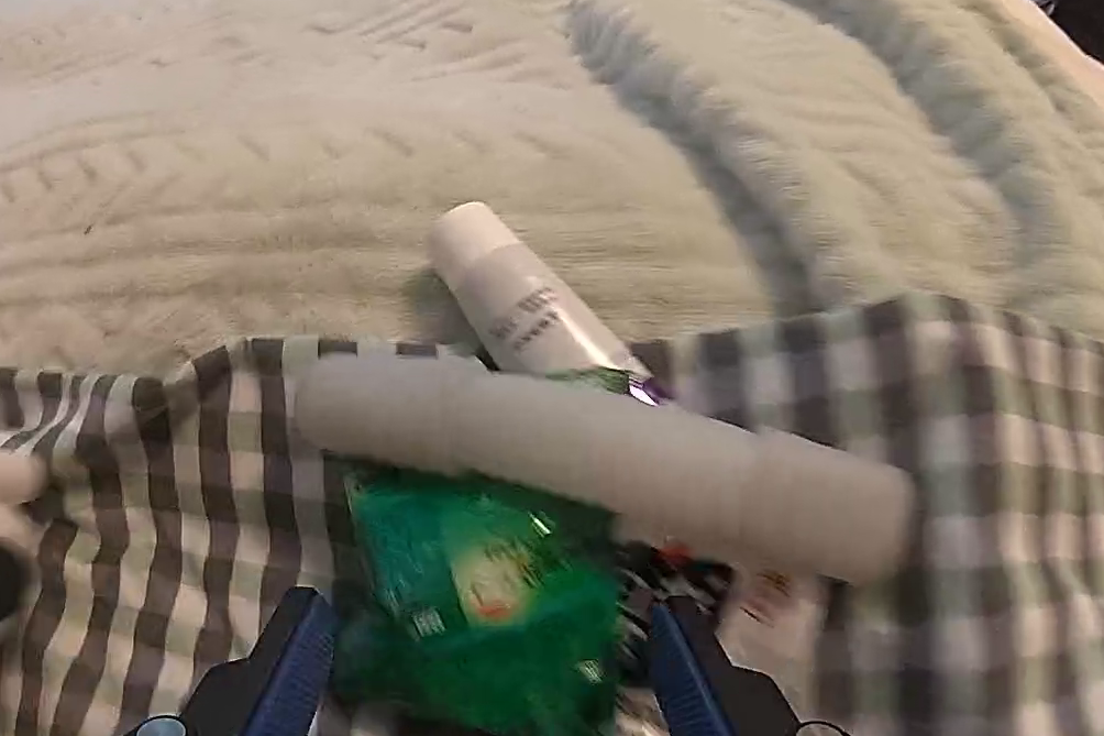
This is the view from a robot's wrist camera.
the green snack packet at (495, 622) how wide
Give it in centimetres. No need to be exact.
About 5 centimetres
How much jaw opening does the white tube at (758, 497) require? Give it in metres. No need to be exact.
About 0.02 metres
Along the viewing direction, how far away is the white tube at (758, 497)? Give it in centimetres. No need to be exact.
About 12 centimetres
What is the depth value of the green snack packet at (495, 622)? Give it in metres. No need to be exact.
About 0.12 metres
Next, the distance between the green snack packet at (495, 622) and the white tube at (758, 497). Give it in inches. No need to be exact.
About 2 inches
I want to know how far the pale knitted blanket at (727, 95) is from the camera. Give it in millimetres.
About 173 millimetres
